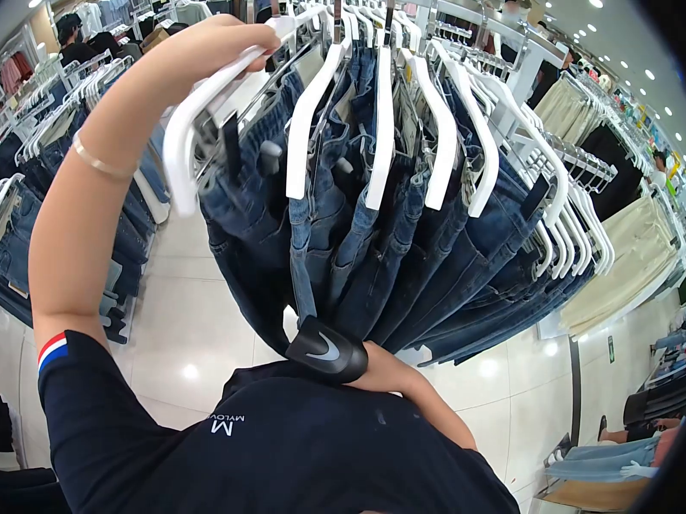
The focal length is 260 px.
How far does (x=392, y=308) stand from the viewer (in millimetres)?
447

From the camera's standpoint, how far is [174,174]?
0.119 metres

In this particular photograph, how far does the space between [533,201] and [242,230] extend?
11.92 inches

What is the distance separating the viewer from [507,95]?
0.233 metres

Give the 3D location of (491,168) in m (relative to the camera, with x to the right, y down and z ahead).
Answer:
(0.130, -0.075, 0.192)

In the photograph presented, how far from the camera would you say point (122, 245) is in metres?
0.963

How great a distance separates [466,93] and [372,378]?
36.6 cm

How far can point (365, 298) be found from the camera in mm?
377

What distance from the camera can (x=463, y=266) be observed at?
382 mm

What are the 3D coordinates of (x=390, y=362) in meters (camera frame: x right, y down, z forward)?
(0.069, 0.145, 0.341)

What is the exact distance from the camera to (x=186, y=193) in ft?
0.435

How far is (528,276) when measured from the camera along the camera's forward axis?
0.390m

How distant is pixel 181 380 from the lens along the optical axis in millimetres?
1066

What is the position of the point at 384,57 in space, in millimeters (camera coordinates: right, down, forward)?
(52, -215, 222)
